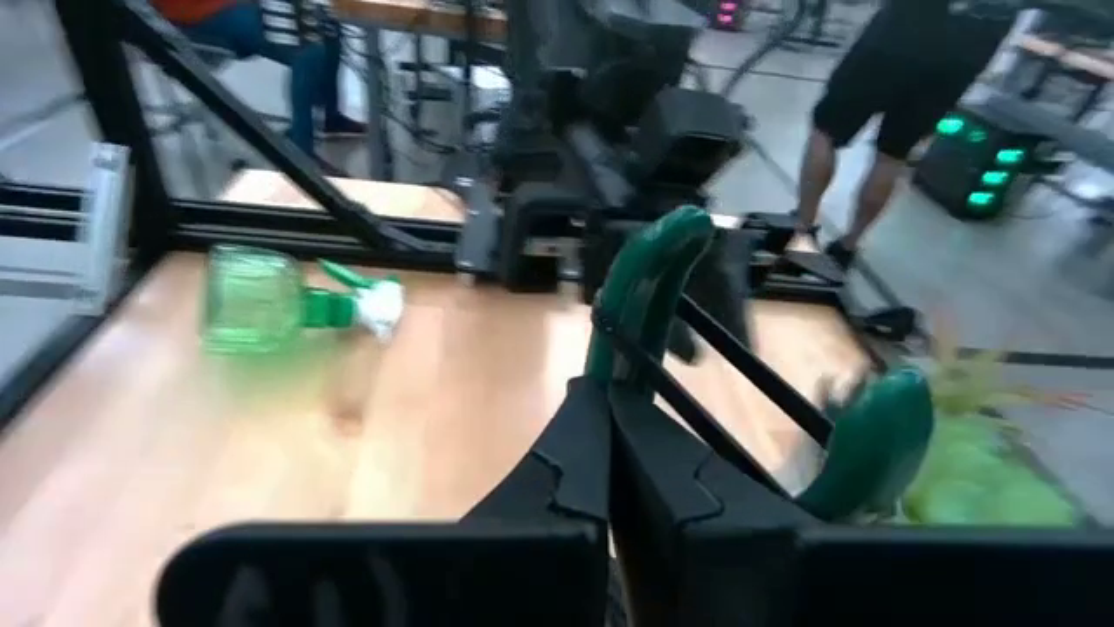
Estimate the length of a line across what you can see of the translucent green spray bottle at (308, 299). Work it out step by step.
True size ≈ 15.7 cm
Endpoints: (204, 299), (402, 299)
Apparent size = 402 - 204 = 198 px
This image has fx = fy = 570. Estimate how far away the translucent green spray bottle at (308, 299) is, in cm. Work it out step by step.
Depth = focal length · true size / apparent size = 570 · 15.7 / 198 = 45.2 cm
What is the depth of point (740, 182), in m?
3.021
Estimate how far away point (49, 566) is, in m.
0.319
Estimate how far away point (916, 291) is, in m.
2.396
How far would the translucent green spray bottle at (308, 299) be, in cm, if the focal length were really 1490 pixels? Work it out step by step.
Depth = focal length · true size / apparent size = 1490 · 15.7 / 198 = 118.1 cm
